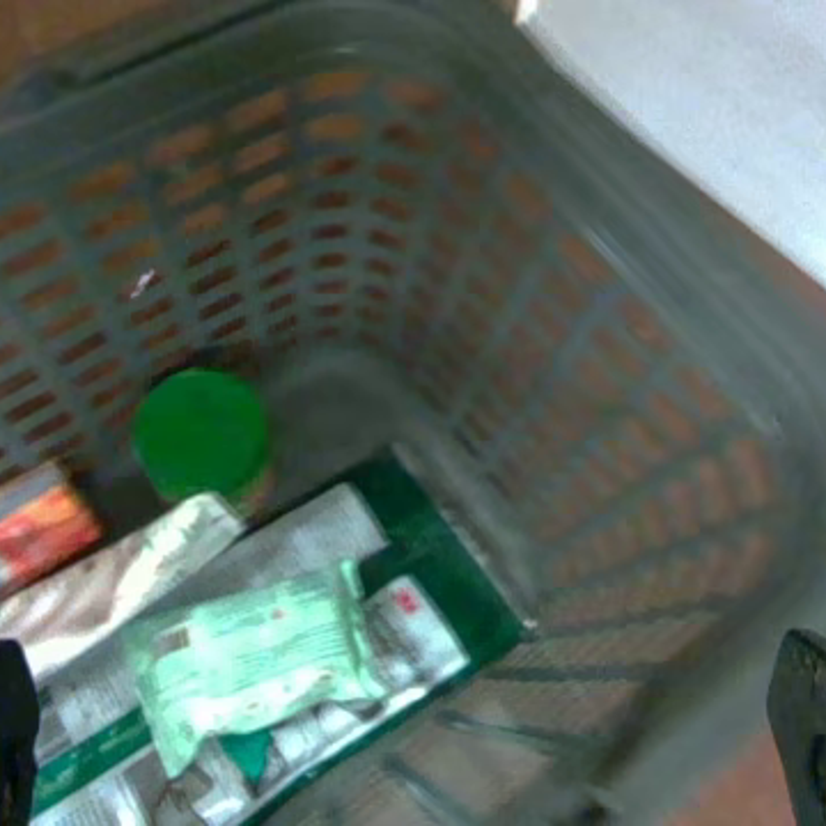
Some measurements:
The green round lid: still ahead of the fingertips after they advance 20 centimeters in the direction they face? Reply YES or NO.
YES.

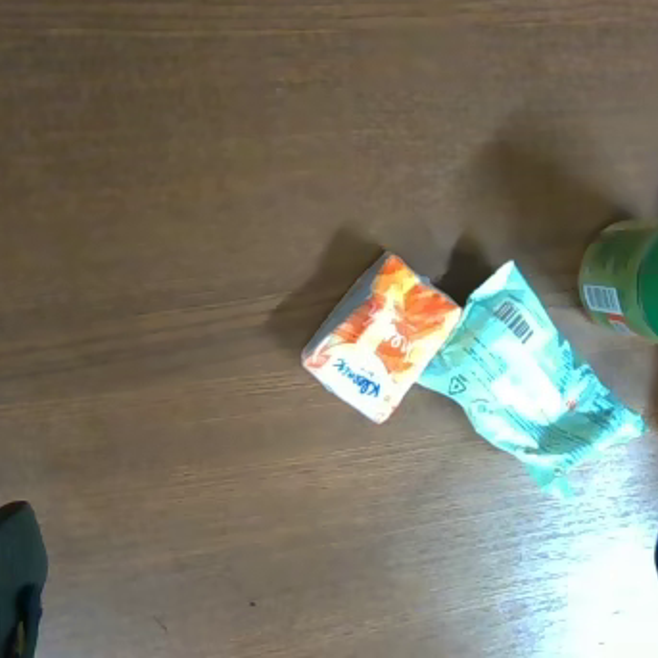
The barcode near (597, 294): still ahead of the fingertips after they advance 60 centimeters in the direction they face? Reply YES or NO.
NO.

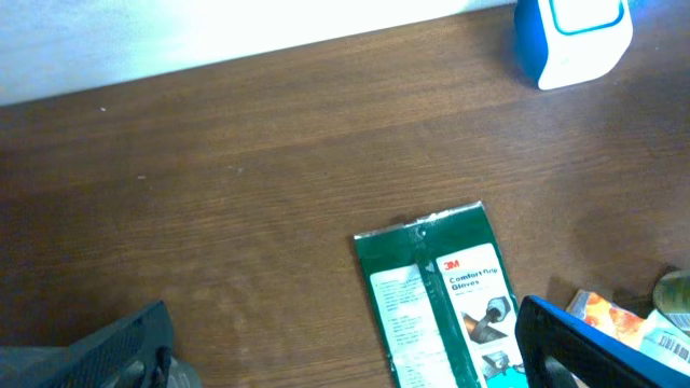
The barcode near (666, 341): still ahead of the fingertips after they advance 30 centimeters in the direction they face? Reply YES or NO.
NO.

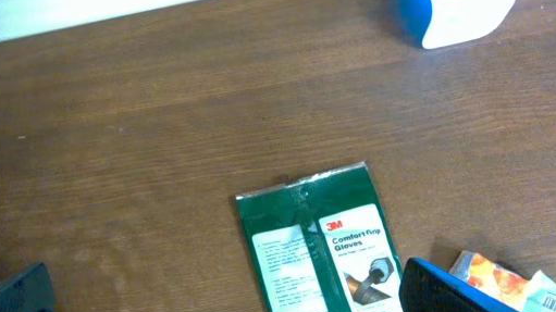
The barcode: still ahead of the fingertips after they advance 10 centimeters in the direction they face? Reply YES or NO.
YES.

